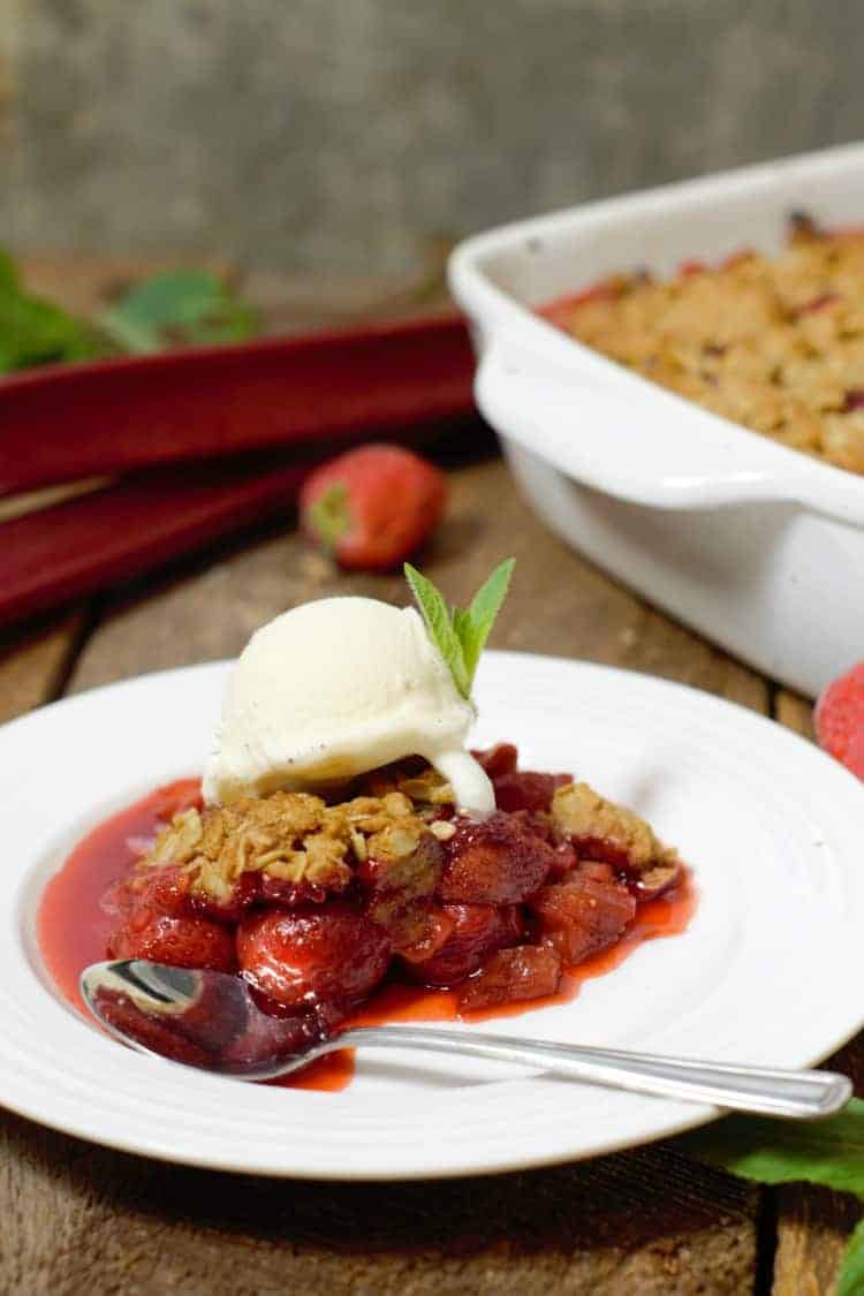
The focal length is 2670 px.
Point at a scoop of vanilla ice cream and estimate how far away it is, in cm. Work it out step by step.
Pixel: (341, 705)
Endpoints: (221, 713), (470, 703)
Apparent size = sqrt((470 - 221)**2 + (713 - 703)**2) = 249 px
Physical size ~ 5.4 cm
Depth = focal length * physical size / apparent size = 2670 * 5.4 / 249 = 57.9 cm
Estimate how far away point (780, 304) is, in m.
0.78
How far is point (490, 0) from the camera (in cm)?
110.9
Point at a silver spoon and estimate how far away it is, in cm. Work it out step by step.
Pixel: (293, 1043)
Endpoints: (85, 1001), (847, 1099)
Apparent size = sqrt((847 - 85)**2 + (1099 - 1001)**2) = 768 px
Physical size ~ 15.1 cm
Depth = focal length * physical size / apparent size = 2670 * 15.1 / 768 = 52.5 cm
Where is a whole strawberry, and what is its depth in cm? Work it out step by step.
Pixel: (373, 506)
Endpoints: (302, 525), (446, 486)
Apparent size = sqrt((446 - 302)**2 + (525 - 486)**2) = 149 px
Physical size ~ 4.6 cm
Depth = focal length * physical size / apparent size = 2670 * 4.6 / 149 = 82.4 cm
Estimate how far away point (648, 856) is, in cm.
57.9
